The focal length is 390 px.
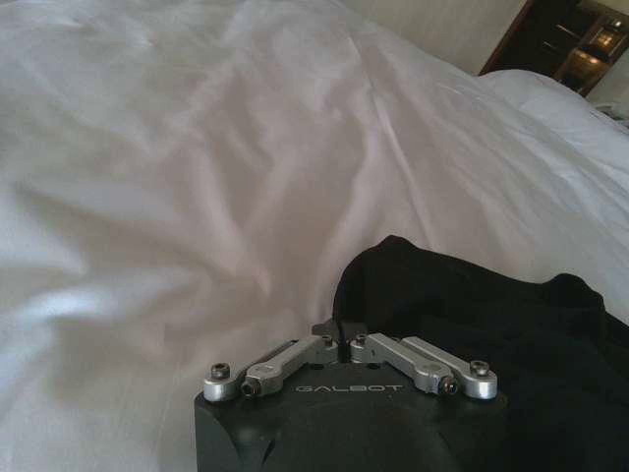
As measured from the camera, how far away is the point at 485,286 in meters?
0.289

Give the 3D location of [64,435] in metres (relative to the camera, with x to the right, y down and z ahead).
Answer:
(-0.080, 0.061, 0.121)

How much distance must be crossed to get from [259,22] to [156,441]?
2.091 feet

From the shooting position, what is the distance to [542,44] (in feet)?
9.511

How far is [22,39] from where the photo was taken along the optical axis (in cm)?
28.9

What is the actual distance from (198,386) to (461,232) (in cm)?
27.1

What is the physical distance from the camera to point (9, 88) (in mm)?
235

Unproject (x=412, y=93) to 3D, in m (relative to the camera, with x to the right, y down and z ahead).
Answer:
(0.164, -0.253, 0.660)

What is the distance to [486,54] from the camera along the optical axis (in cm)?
314.4

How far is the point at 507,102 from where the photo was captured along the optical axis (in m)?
1.157

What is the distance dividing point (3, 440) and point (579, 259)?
0.492 meters

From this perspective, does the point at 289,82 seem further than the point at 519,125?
No

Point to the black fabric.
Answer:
(462, 315)

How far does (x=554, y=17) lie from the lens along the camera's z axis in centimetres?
280.0

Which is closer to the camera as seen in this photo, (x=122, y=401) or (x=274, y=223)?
(x=122, y=401)

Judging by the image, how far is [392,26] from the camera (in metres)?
2.939

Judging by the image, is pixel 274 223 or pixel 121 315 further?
pixel 274 223

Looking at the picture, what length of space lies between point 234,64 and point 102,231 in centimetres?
31.2
